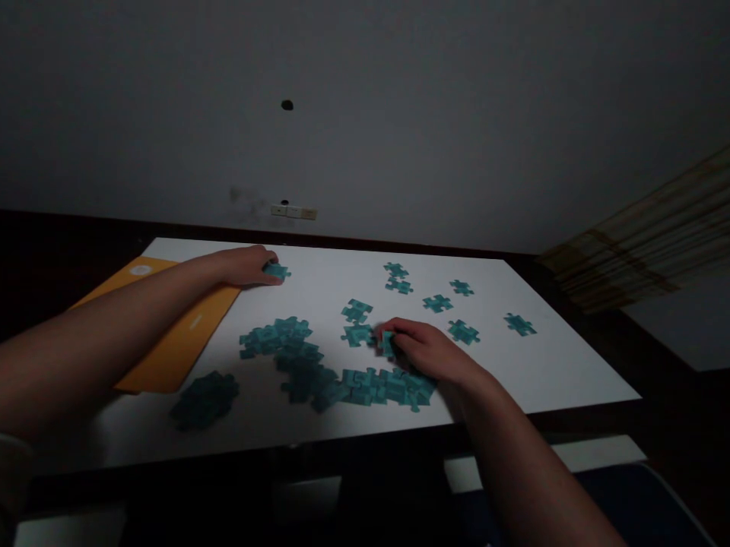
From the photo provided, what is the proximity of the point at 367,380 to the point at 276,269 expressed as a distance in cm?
30.7

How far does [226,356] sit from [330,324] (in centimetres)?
16.6

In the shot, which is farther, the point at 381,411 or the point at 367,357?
the point at 367,357

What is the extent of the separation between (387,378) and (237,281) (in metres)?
0.30

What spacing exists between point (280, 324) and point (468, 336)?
0.34m

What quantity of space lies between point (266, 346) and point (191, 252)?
0.30 metres

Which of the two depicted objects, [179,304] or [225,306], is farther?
[225,306]

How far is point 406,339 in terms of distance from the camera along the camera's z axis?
0.34m

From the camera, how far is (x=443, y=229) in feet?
5.84

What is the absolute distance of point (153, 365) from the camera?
0.27 meters

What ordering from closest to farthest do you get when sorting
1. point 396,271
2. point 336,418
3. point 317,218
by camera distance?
point 336,418
point 396,271
point 317,218

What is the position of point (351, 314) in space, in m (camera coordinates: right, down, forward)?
(-0.025, 0.099, 0.432)

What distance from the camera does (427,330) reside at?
346mm

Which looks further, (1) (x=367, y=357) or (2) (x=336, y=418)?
(1) (x=367, y=357)

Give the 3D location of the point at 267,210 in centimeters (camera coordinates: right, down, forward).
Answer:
(-54.3, -46.8, 126.2)

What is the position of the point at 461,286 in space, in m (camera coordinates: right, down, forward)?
(0.226, 0.040, 0.580)

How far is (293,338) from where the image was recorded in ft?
1.19

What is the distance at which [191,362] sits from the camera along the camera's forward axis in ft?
0.96

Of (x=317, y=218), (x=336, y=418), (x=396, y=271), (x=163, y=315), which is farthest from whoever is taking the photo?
(x=317, y=218)

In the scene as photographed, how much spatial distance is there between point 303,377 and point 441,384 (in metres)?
0.21

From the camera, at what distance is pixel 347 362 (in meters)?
0.36

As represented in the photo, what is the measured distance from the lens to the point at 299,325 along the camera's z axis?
383 mm

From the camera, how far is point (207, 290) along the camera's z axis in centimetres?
31.7
